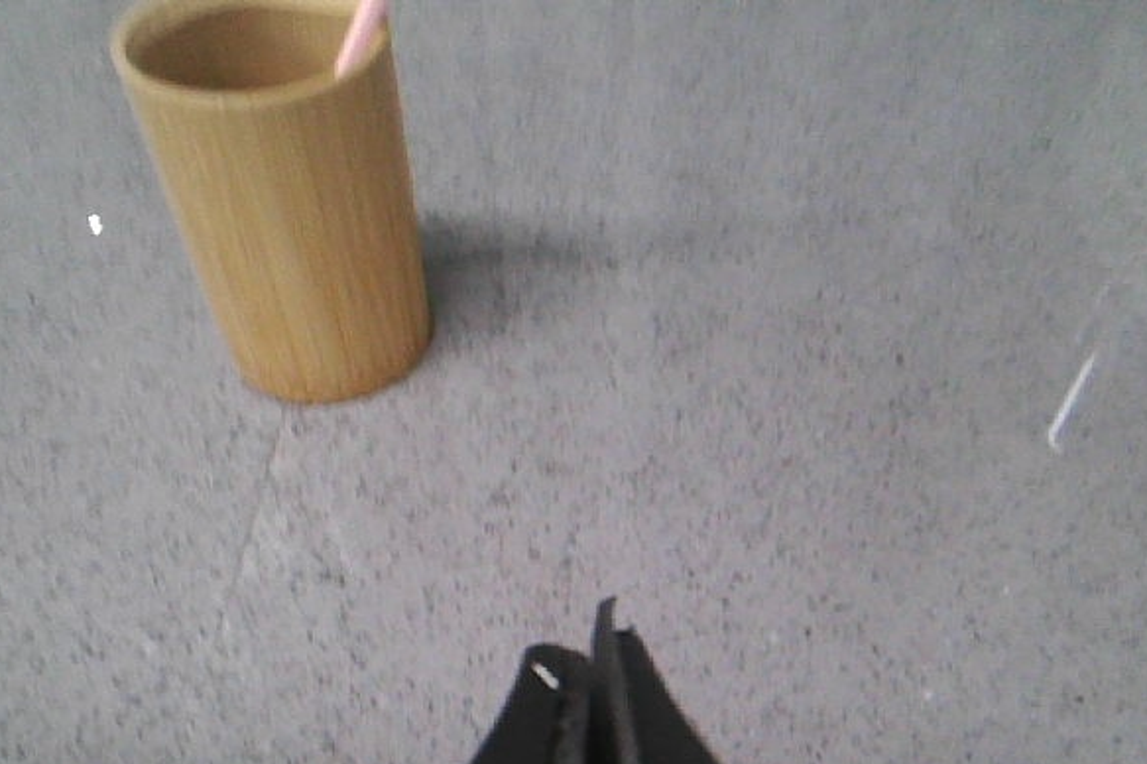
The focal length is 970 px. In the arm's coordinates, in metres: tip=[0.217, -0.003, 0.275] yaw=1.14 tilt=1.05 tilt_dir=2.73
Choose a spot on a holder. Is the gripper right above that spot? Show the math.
Holder: at (290, 207)
Where the gripper would land: below the image
Error right in the image ≈ -0.091 m
Error up in the image ≈ 0.197 m
Image right, in the arm's axes = (cos(yaw), sin(yaw)) = (cos(1.14), sin(1.14)) = (0.418, 0.909)
Image up, in the arm's axes = (-sin(yaw), cos(yaw)) = (-0.909, 0.418)
Move = error right × image right + error up × image up = -0.091 × (0.418, 0.909) + 0.197 × (-0.909, 0.418) = (-0.217, 0.000) m
New position = tip + move = (0.217, -0.003) + (-0.217, 0.000) = (0.000, -0.003) m
Distance to move = √((-0.217)² + 0.000²) = 0.217 m
Lined up (within 0.02 m)? 0.217 ≥ 0.02, so no
